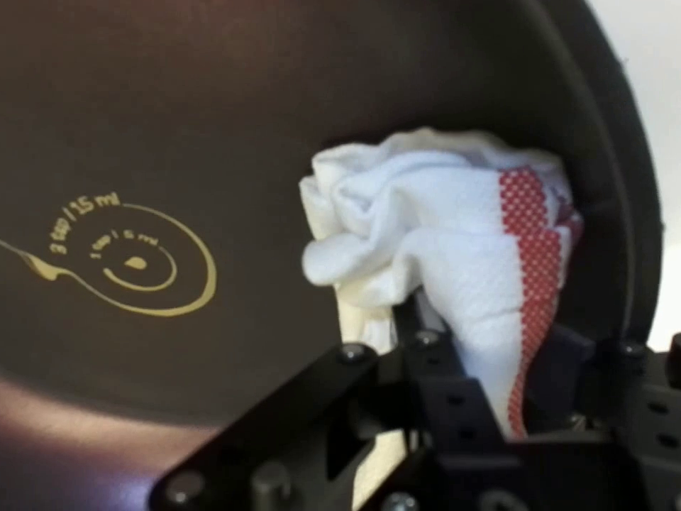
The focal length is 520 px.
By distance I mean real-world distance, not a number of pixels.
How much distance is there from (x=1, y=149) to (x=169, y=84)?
6.6cm

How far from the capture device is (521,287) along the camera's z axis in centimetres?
12.6

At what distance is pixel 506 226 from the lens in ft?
0.415

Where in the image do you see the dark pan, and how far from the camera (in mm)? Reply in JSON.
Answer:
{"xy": [259, 185], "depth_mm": 177}

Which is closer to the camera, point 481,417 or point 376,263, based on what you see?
point 481,417

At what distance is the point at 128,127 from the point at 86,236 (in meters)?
0.055

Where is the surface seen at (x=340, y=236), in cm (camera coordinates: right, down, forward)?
(0.0, -0.5, 15.0)

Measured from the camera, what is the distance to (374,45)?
0.459 ft

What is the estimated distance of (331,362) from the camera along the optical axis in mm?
116

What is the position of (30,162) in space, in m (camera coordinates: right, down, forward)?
(-0.104, -0.031, 0.179)

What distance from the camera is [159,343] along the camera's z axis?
23.7 centimetres

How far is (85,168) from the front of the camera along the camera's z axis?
17.9cm

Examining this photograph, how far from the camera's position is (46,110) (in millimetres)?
165

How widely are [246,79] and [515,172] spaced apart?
8.1cm

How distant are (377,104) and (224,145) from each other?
0.051 m

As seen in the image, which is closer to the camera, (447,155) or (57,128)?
(447,155)

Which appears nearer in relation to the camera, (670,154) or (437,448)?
(437,448)

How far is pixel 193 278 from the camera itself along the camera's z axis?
0.687 ft
